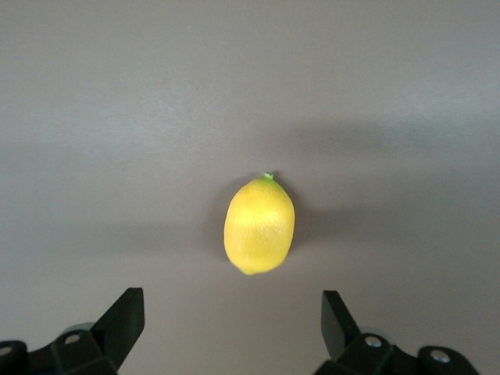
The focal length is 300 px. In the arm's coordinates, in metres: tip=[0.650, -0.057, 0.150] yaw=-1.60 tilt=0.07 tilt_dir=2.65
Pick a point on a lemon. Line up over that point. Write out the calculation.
Lemon: pixel (258, 226)
Going straight down, the gripper lands at: (243, 247)
Error right in the picture ≈ 0.012 m
Error up in the picture ≈ 0.018 m
Picture right, in the arm's axes = (cos(yaw), sin(yaw)) = (cos(-1.60), sin(-1.60)) = (-0.029, -1.000)
Picture up, in the arm's axes = (-sin(yaw), cos(yaw)) = (1.000, -0.029)
Move = error right × picture right + error up × picture up = 0.012 × (-0.029, -1.000) + 0.018 × (1.000, -0.029) = (0.018, -0.013) m
New position = tip + move = (0.650, -0.057) + (0.018, -0.013) = (0.668, -0.070) m
Length of the move = √(0.018² + (-0.013)²) = 0.022 m
Already lined up (within 0.02 m)? 0.022 ≥ 0.02, so no
